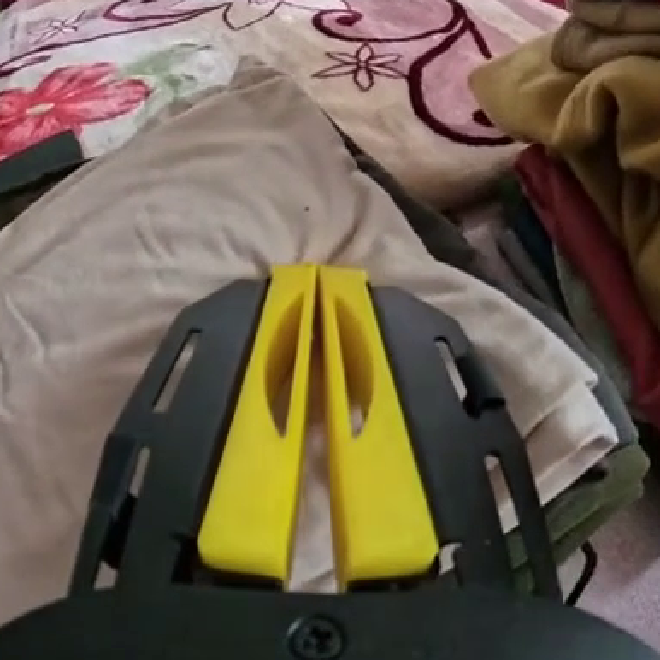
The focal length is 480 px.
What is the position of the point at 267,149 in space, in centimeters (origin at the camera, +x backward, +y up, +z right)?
(-20.3, 8.0, -2.8)

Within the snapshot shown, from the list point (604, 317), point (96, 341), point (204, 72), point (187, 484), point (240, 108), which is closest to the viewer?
point (187, 484)

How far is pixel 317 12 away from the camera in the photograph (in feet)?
2.074

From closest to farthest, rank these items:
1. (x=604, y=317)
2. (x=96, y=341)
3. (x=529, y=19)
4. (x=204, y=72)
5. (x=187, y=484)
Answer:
1. (x=187, y=484)
2. (x=96, y=341)
3. (x=604, y=317)
4. (x=204, y=72)
5. (x=529, y=19)

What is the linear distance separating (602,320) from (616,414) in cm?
18.1

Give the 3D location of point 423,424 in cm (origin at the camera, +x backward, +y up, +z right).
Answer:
(-8.1, -1.6, 1.6)

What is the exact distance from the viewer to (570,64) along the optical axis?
28.4 centimetres

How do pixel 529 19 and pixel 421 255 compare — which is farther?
pixel 529 19

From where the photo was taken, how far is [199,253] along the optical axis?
0.568ft

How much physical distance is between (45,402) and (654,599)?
0.379 meters

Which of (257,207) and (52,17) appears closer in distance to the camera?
(257,207)

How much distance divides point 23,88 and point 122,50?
15.1cm

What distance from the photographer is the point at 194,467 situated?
71mm

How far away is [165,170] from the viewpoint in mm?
197

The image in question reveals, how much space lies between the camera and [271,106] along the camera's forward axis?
21.9 centimetres

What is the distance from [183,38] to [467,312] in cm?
63.8

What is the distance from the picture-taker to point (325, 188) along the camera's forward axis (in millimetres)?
194

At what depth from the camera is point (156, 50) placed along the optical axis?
0.557 metres

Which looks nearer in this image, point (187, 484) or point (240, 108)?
point (187, 484)

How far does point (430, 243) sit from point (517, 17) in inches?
28.72

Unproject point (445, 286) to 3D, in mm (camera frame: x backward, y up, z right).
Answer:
(-161, 14, 39)

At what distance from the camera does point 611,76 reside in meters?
0.211

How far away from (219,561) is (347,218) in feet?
0.481
